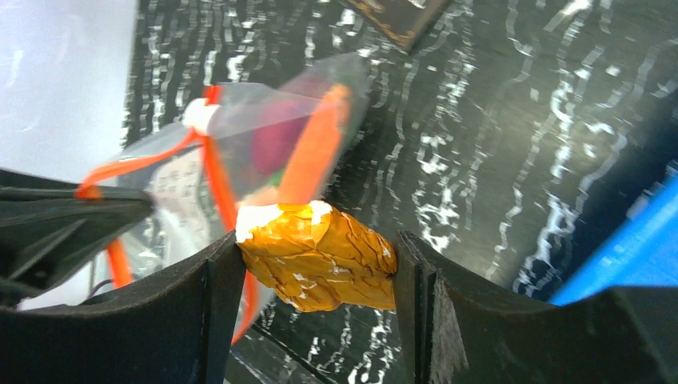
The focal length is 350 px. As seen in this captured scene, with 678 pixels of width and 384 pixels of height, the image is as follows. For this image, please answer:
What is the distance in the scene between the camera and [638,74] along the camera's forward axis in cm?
28.1

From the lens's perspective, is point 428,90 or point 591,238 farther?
point 428,90

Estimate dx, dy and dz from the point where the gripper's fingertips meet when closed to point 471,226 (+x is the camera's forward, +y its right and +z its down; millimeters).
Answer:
(209, 145, 15)

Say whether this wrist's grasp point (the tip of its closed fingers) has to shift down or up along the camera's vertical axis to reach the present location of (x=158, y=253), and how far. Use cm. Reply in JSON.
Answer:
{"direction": "down", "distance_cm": 2.2}

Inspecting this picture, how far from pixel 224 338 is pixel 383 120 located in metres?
0.32

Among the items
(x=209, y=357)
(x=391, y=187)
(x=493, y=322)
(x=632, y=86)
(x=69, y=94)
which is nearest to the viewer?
(x=493, y=322)

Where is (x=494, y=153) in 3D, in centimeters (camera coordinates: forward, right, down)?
(34.1, 15.3, -4.2)

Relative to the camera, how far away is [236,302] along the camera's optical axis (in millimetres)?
127

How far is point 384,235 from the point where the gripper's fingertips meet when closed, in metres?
0.27

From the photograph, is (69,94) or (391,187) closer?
(391,187)

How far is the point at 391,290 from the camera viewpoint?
14.1 centimetres

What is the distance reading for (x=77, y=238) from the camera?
20.9cm

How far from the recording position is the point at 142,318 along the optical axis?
0.213ft

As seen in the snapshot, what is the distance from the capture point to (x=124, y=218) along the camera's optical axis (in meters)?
0.21

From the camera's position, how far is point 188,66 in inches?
21.38

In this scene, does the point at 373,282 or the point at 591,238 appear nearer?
the point at 373,282

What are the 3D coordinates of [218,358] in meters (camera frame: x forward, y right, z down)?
(0.107, -0.038, 0.051)

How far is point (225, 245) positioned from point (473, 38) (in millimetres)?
327

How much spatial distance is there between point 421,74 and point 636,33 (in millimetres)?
178

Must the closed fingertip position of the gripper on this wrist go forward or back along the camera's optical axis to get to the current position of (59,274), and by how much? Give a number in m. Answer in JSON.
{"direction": "forward", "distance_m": 0.063}

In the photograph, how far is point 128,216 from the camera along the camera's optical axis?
0.21 m

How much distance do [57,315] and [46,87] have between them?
710 mm

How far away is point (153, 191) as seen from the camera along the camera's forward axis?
0.731 feet

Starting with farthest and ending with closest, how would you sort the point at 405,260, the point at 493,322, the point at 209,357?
1. the point at 405,260
2. the point at 209,357
3. the point at 493,322

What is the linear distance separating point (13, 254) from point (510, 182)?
381mm

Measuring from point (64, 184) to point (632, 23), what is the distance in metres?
0.43

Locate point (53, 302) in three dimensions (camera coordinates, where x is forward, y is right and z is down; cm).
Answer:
(71.9, -60.1, 22.3)
